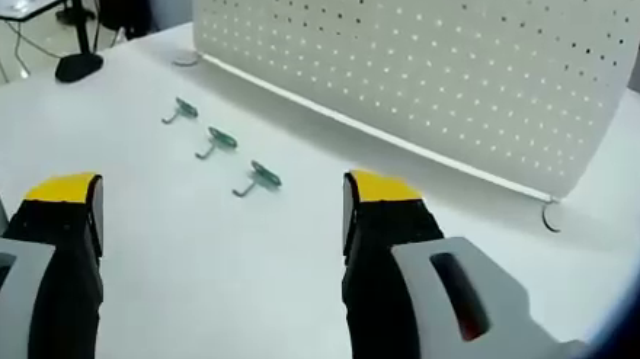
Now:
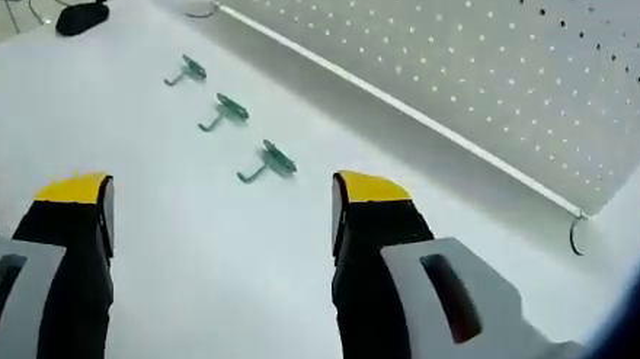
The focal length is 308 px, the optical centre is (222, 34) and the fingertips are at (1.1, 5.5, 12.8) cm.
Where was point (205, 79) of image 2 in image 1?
[197, 117]
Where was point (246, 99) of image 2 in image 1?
[234, 131]
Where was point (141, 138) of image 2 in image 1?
[146, 167]
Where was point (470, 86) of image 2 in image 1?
[441, 110]
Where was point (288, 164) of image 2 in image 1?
[274, 180]
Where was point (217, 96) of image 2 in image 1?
[209, 130]
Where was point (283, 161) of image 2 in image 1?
[269, 178]
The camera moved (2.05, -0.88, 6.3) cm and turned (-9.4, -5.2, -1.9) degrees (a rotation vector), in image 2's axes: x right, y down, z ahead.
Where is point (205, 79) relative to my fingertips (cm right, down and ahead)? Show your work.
Same point in image 1: (197, 117)
Lens distortion: too large to triangulate
Depth ≈ 37.8 cm
Right of the camera = (x - centre x) * depth / focal length = (205 - 222) * 37.8 / 308 = -2.1 cm
Down from the camera = (y - centre y) * depth / focal length = (79 - 34) * 37.8 / 308 = 5.5 cm
From the fingertips = (right, down, depth) - fingertips = (-2.1, 5.5, 37.8) - (1.1, 5.5, 12.8) = (-3.2, 0.0, 25.0) cm
Between the fingers? no
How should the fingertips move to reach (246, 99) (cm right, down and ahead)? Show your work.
Same point in image 1: (234, 131)
Lens distortion: too large to triangulate
Depth ≈ 34.7 cm
Right of the camera ≈ 2.7 cm
Down from the camera ≈ 7.5 cm
From the fingertips = (right, down, depth) - fingertips = (2.7, 7.5, 34.7) - (1.1, 5.5, 12.8) = (1.6, 2.0, 21.9) cm
Between the fingers? no
